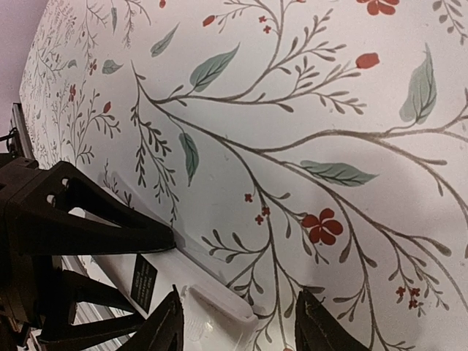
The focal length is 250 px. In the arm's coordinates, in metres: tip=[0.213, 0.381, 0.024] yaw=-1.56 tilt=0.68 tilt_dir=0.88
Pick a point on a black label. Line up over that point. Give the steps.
Black label: pixel (145, 273)
Spot straight below the gripper: (256, 286)
Offset right in the image ≈ -0.057 m
Offset up in the image ≈ -0.001 m
Image right, in the arm's axes = (cos(yaw), sin(yaw)) = (cos(-1.56), sin(-1.56)) = (0.011, -1.000)
Image up, in the arm's axes = (-sin(yaw), cos(yaw)) = (1.000, 0.011)
Move = offset right × image right + offset up × image up = -0.057 × (0.011, -1.000) + (-0.001) × (1.000, 0.011) = (-0.002, 0.057) m
New position = tip + move = (0.213, 0.381) + (-0.002, 0.057) = (0.211, 0.438) m
Length of the move = √((-0.002)² + 0.057²) = 0.057 m
Lined up already (within 0.02 m)? 0.057 ≥ 0.02, so no
